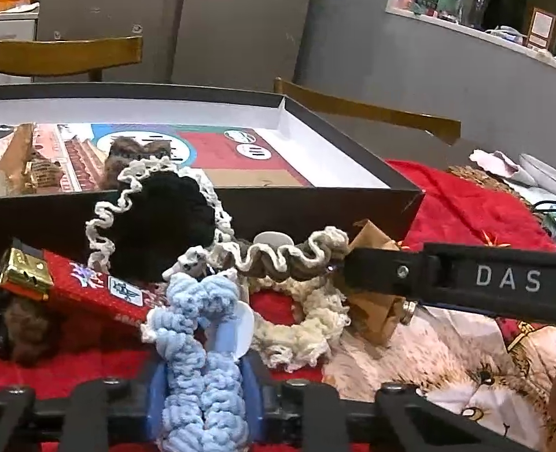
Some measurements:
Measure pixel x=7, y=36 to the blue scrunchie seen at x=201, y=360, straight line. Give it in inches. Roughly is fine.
About 67 in
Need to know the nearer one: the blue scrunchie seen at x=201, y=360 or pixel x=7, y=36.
The blue scrunchie seen at x=201, y=360
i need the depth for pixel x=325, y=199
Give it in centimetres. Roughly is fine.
About 25 cm
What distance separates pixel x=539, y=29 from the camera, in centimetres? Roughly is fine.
About 90 cm
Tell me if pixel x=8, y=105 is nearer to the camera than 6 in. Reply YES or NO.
NO
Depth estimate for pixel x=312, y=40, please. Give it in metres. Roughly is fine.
About 1.56 m
